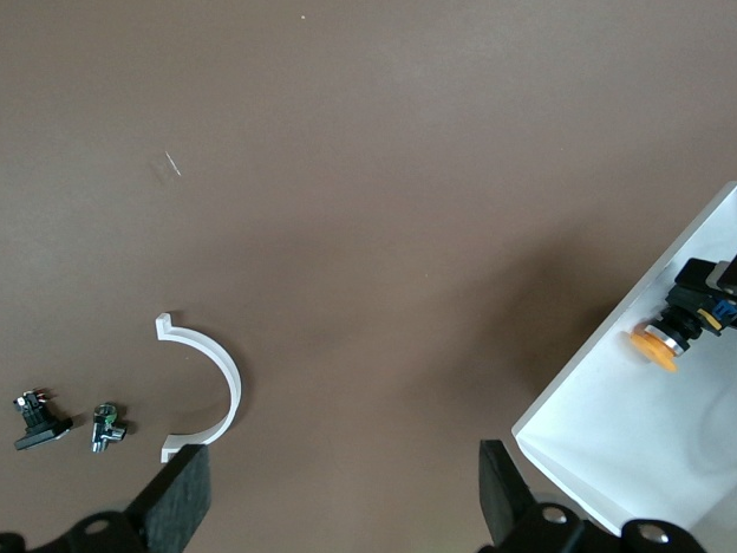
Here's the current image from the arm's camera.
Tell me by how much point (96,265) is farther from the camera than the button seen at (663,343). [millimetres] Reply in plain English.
The depth gap between the button seen at (663,343) and the farther point (96,265) is 198 mm.
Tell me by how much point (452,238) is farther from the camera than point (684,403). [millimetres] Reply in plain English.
The depth gap between point (684,403) and the farther point (452,238) is 168 mm.
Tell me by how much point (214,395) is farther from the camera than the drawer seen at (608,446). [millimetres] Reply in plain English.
The depth gap between the drawer seen at (608,446) and the farther point (214,395) is 203 mm.
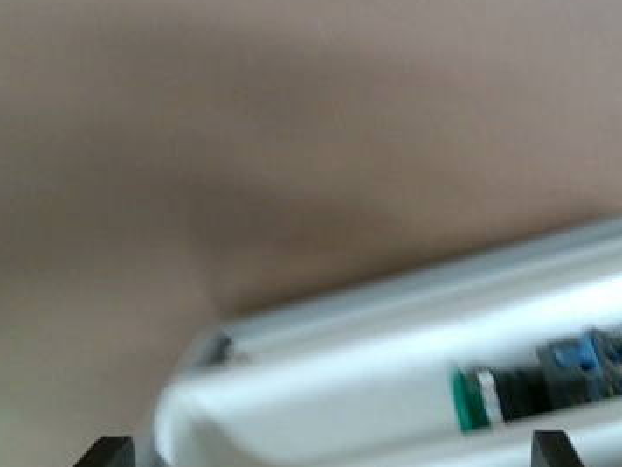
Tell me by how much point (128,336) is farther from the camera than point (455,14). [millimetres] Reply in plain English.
The depth gap between point (455,14) and the farther point (128,336) is 116 mm.
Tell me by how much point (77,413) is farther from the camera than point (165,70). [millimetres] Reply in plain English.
The depth gap between point (165,70) and the farther point (77,413) is 109 mm.
